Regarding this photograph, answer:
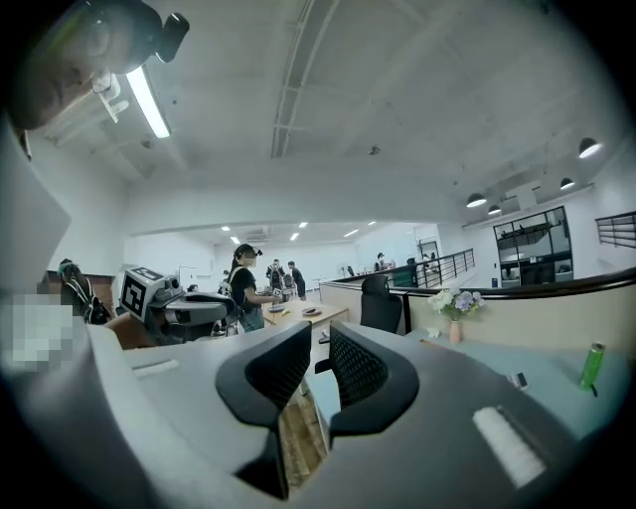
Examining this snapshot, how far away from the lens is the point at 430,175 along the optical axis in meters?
3.48

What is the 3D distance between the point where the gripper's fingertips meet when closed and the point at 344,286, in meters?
1.80

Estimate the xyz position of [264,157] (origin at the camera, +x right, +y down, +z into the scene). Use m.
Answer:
(-1.026, -1.697, 2.455)

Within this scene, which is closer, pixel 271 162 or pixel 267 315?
pixel 267 315

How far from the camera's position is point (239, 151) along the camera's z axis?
85.62 inches

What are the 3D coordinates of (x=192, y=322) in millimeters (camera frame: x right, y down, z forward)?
(-191, 111, 171)

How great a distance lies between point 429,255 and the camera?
14.978 feet

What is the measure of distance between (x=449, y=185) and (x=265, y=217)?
17.731ft

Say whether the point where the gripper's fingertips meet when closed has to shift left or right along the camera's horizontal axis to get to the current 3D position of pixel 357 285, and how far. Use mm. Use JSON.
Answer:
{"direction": "right", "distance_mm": 439}

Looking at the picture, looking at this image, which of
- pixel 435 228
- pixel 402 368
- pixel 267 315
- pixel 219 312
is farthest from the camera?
pixel 435 228

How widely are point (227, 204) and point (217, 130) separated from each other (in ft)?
3.86

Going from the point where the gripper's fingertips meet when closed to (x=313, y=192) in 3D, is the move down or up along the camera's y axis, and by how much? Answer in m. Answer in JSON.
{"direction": "up", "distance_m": 1.096}

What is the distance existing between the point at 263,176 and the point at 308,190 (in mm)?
847

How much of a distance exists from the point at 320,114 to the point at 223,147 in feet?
5.51

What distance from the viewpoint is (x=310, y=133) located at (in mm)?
2201

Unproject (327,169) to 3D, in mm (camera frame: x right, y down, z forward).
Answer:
(153, -1589, 2807)

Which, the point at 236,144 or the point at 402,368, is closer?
the point at 402,368

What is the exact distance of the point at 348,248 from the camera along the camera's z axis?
5640 mm

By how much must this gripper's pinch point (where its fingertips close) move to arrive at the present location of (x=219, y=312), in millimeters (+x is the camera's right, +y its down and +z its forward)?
(-150, 47, 91)

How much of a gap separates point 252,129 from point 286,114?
1.877 ft

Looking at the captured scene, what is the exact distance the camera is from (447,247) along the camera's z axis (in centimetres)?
431.5

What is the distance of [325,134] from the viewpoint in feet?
7.43

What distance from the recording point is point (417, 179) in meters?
3.59

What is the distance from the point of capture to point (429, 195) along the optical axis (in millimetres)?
3717

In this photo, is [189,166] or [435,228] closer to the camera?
[189,166]

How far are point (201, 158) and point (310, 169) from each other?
2058 mm

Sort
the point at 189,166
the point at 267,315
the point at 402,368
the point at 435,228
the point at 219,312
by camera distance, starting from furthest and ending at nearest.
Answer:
the point at 435,228 → the point at 189,166 → the point at 267,315 → the point at 219,312 → the point at 402,368
